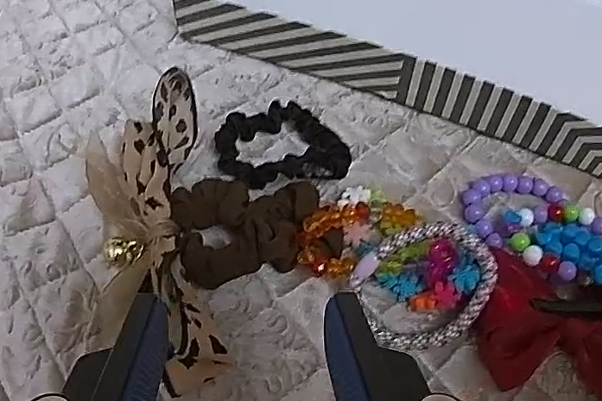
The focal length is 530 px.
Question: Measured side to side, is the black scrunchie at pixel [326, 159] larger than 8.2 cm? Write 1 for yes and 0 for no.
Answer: 0

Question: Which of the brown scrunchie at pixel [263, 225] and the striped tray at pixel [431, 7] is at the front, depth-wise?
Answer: The brown scrunchie

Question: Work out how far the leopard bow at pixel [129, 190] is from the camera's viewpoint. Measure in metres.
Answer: About 0.238 m

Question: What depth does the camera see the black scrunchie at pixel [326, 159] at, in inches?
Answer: About 10.1 in

